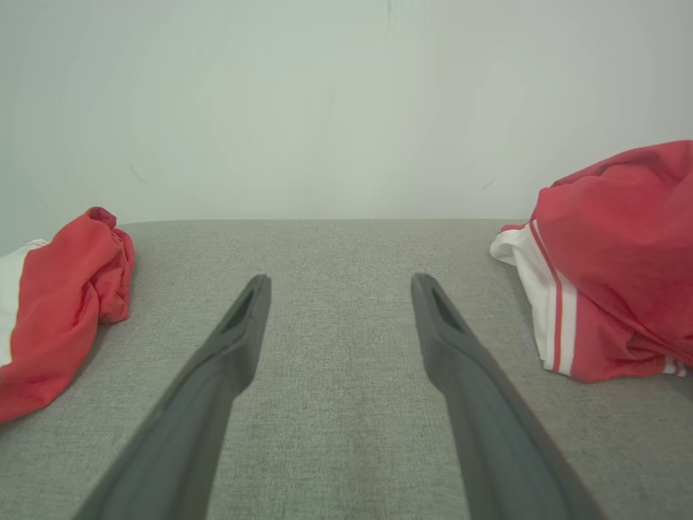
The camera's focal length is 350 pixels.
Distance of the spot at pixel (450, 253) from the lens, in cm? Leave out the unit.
36.0
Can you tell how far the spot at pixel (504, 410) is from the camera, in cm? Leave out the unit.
6.3
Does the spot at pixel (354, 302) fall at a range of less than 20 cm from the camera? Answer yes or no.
No
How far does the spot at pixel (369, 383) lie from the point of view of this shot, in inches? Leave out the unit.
8.5
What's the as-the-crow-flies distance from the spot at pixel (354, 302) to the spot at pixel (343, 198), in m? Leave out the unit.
0.364
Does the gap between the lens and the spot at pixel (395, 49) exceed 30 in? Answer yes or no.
No
